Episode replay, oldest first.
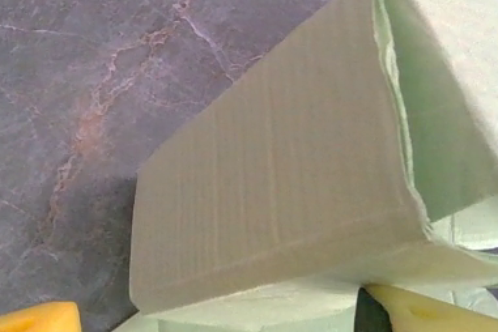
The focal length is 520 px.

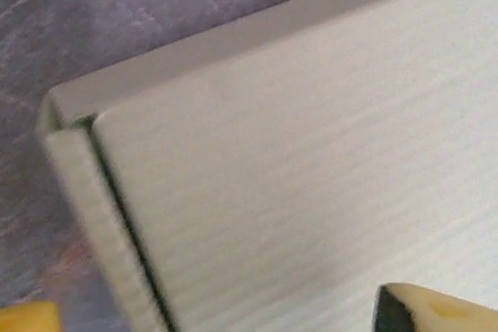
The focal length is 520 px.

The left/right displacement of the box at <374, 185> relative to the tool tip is 30 millimeters right.
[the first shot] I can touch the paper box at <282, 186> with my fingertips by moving 12 millimeters right, 21 millimeters up and 9 millimeters forward.
